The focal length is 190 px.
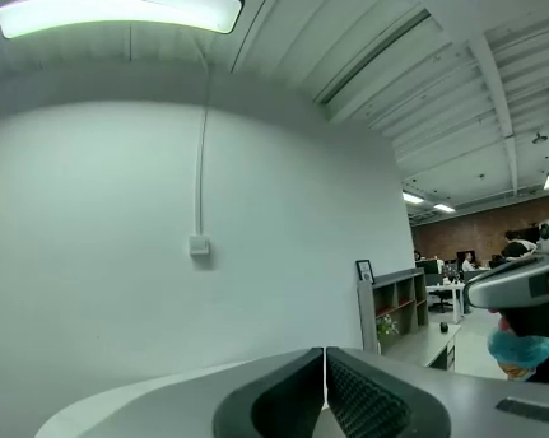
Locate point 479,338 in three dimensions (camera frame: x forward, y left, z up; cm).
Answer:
(144.4, -298.9, -168.5)

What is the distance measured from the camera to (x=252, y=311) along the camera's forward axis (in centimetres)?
90.5

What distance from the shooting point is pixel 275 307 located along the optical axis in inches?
37.56

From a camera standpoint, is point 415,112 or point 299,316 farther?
point 415,112

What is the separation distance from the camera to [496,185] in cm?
271.3

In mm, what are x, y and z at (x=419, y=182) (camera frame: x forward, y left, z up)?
(3169, -2813, 858)

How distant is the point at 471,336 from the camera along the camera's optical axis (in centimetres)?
156.8

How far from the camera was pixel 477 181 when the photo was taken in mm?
2750

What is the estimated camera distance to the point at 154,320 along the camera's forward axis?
731 millimetres

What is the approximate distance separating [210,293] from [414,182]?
12.929ft

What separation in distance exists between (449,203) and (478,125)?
347.2 cm

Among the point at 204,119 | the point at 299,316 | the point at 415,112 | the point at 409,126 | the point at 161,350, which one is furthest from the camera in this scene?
the point at 409,126

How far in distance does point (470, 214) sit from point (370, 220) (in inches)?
204.48

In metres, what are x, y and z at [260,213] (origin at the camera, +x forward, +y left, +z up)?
(1.081, 0.077, 0.032)

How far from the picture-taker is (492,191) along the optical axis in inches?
119.65

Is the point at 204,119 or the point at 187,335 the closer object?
the point at 187,335

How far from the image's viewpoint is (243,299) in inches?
35.82

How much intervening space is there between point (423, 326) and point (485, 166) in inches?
129.14

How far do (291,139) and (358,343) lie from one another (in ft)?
4.99

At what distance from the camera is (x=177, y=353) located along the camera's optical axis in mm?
717

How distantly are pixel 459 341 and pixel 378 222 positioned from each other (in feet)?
8.06

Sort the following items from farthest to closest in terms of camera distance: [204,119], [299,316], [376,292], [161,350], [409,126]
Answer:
[409,126] → [376,292] → [204,119] → [299,316] → [161,350]
